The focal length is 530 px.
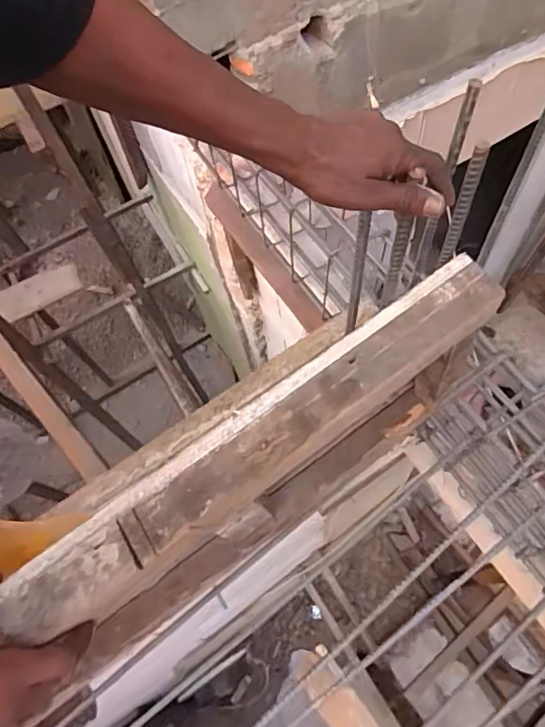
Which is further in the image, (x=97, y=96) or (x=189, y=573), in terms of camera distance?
(x=189, y=573)

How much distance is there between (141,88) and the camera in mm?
302

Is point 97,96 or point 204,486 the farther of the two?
point 204,486

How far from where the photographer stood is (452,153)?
0.476 meters

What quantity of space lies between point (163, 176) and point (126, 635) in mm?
1699

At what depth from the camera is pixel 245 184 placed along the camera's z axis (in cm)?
147.7

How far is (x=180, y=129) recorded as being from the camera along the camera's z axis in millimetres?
342

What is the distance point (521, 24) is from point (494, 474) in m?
1.488

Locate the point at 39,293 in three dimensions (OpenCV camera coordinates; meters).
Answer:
(-1.118, -0.383, 2.669)

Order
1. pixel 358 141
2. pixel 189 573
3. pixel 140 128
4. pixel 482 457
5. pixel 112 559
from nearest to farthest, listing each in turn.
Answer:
pixel 358 141 < pixel 112 559 < pixel 189 573 < pixel 482 457 < pixel 140 128

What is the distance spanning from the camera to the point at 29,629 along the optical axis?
51.0 centimetres

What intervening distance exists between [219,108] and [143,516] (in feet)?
1.214

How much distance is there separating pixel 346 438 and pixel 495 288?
36.9 cm

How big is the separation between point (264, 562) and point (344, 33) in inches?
61.56

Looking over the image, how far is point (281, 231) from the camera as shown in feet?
4.488

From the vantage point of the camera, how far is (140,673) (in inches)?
83.74

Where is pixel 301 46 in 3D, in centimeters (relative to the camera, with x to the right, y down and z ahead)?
(8.4, -87.5, 130.1)

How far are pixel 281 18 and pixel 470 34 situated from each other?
2.305 feet

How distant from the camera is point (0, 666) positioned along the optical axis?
1.590 feet

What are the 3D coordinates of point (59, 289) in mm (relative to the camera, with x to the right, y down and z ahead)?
(-1031, -410, 2684)

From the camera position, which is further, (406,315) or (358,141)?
(406,315)

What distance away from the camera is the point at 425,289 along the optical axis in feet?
1.823

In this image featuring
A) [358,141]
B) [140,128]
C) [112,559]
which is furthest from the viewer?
[140,128]
